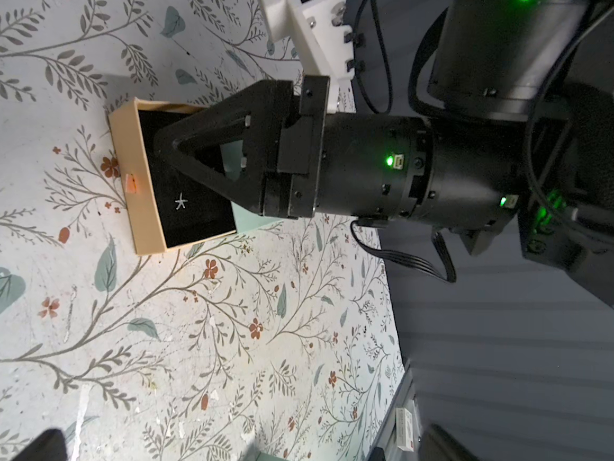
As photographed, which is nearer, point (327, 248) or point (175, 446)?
point (175, 446)

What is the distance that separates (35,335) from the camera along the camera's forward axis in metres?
0.16

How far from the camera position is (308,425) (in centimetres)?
37.8

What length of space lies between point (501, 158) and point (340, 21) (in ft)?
0.38

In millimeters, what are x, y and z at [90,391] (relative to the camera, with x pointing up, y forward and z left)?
(-85, 178, 121)

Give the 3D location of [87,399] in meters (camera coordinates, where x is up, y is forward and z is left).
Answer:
(-0.088, 0.176, 0.122)

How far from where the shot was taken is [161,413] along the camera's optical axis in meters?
0.22

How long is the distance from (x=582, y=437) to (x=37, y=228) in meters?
0.78

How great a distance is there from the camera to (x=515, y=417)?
2.157 feet

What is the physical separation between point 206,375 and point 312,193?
16.5cm

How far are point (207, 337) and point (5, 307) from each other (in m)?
0.14

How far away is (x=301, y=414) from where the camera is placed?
1.208 feet

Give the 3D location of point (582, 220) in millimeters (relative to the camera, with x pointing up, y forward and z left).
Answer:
(3, 175, -112)

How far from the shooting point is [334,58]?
0.730 feet

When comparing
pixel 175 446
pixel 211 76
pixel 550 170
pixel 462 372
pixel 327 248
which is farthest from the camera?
pixel 462 372

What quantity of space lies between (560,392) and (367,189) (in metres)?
0.60

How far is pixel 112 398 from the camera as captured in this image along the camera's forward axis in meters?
0.19

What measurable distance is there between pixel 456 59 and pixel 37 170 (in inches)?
8.30

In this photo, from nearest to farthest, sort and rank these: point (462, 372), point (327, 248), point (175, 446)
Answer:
point (175, 446) → point (327, 248) → point (462, 372)

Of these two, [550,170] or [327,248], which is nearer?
[550,170]

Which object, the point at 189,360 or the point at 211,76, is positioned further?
the point at 211,76

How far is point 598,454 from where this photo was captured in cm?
62.0

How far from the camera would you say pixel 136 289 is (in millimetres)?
212
